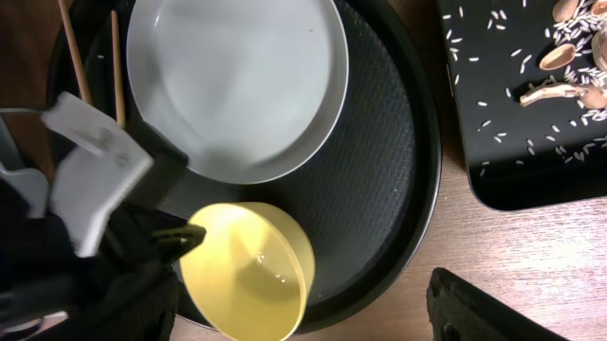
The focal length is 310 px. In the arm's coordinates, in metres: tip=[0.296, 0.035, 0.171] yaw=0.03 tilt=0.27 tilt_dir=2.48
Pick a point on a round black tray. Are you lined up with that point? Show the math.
Round black tray: pixel (358, 195)
Where the gripper would land: (345, 159)
Gap right in the image: about 0.013 m
Gap up in the image: about -0.031 m
Image right, in the arm's axes = (cos(yaw), sin(yaw)) = (cos(0.03), sin(0.03)) = (1.000, 0.030)
Image up, in the arm's axes = (-sin(yaw), cos(yaw)) = (-0.030, 1.000)
Move = gap right * image right + gap up * image up = 0.013 * (1.000, 0.030) + (-0.031) * (-0.030, 1.000) = (0.014, -0.031) m
Target = tip + move = (0.296, 0.035) + (0.014, -0.031) = (0.310, 0.004) m
Distance to move = sqrt(0.014^2 + (-0.031)^2) = 0.034 m
Lined up (within 0.02 m)? 0.034 >= 0.02, so no
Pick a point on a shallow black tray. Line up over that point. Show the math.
Shallow black tray: pixel (542, 183)
Where the gripper would land: (345, 159)
Gap right in the image: about 0.147 m
Gap up in the image: about -0.007 m
Image right, in the arm's axes = (cos(yaw), sin(yaw)) = (cos(0.03), sin(0.03)) = (1.000, 0.030)
Image up, in the arm's axes = (-sin(yaw), cos(yaw)) = (-0.030, 1.000)
Move = gap right * image right + gap up * image up = 0.147 * (1.000, 0.030) + (-0.007) * (-0.030, 1.000) = (0.147, -0.003) m
Target = tip + move = (0.296, 0.035) + (0.147, -0.003) = (0.443, 0.032) m
Distance to move = sqrt(0.147^2 + (-0.003)^2) = 0.147 m
Lined up already (within 0.02 m)? 0.147 >= 0.02, so no
